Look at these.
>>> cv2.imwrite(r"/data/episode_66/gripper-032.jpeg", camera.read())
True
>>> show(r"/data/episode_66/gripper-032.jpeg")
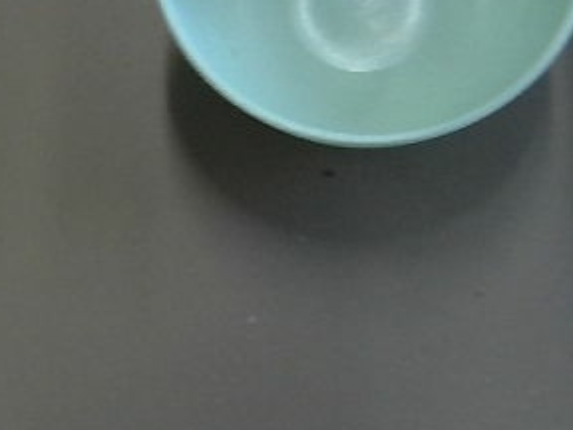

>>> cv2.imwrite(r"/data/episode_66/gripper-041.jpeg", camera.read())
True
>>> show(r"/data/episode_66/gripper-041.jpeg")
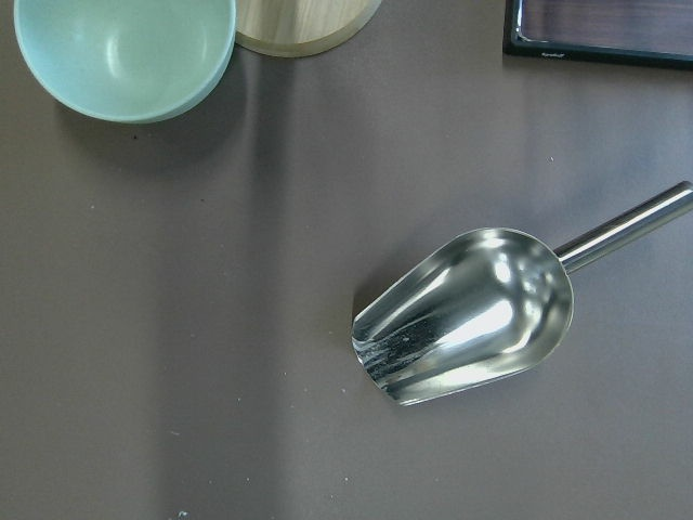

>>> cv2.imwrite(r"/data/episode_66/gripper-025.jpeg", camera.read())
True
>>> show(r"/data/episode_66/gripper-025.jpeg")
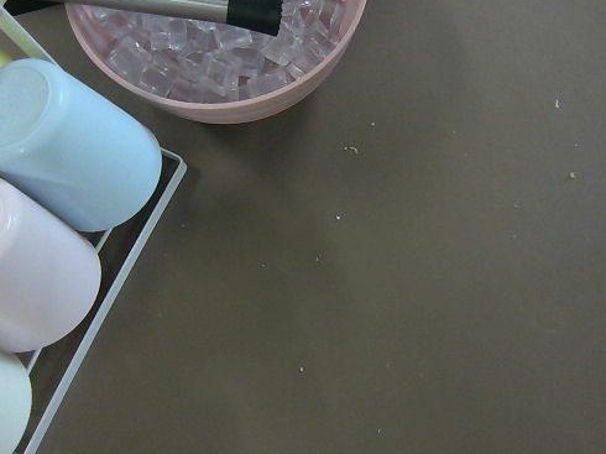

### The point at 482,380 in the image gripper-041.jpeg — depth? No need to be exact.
333 mm

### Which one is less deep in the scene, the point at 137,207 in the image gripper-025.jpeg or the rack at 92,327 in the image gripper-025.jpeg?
the point at 137,207 in the image gripper-025.jpeg

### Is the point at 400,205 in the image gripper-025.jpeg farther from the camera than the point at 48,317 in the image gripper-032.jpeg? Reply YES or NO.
YES

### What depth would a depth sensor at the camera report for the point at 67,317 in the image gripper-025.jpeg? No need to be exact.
326 mm

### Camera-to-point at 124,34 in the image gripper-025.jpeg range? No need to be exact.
408 mm

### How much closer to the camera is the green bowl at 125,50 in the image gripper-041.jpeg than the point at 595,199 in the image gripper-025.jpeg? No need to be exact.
78 mm

